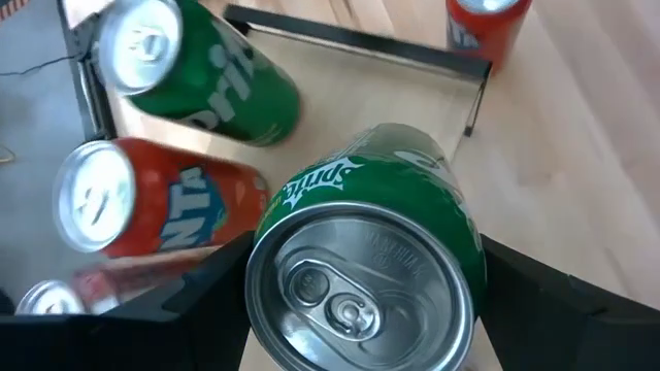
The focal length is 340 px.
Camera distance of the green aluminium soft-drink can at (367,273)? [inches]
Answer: That's 3.2 in.
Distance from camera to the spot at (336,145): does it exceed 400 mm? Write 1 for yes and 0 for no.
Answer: 0
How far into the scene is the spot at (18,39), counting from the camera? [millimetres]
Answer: About 1884 mm.
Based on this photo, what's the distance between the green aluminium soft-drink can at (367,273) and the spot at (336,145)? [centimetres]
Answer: approx 17.9 cm
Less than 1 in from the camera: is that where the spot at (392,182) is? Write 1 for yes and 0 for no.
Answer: 0
